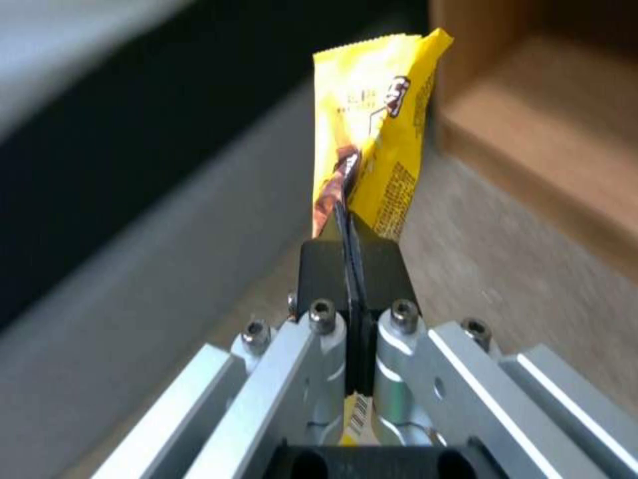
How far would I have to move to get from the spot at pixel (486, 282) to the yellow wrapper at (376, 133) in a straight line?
319 mm

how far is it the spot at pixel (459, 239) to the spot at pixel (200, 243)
334 mm

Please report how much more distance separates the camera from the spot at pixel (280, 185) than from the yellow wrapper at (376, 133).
298 mm

